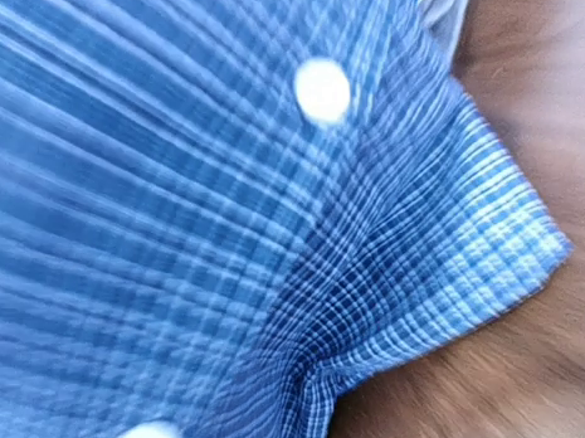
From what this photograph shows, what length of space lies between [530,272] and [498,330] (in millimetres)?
25

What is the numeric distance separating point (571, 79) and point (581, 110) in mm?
17

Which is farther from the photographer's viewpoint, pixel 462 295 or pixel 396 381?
pixel 396 381

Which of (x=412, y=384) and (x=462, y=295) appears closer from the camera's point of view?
(x=462, y=295)

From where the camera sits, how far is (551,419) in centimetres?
11.0

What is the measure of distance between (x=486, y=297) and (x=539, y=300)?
0.065 feet

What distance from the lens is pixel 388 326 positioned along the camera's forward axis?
159mm

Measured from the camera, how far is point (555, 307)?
0.410 feet

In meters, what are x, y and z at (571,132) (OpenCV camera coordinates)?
(0.108, -0.035, 0.139)

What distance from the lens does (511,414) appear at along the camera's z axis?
4.85 inches

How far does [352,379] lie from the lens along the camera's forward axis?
18.3 centimetres

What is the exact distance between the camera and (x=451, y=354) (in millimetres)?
156

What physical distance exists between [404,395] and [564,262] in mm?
86

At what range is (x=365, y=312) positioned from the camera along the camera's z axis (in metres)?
0.16

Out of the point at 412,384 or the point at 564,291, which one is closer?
the point at 564,291

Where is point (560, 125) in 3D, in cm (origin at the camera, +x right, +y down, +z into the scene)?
(10.6, -3.8, 14.4)

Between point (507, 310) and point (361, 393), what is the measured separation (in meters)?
0.08

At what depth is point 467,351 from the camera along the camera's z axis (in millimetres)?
150

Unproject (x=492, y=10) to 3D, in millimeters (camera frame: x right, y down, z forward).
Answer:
(108, -113, 194)

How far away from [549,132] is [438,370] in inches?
4.17

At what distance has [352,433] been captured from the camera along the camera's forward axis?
182 millimetres
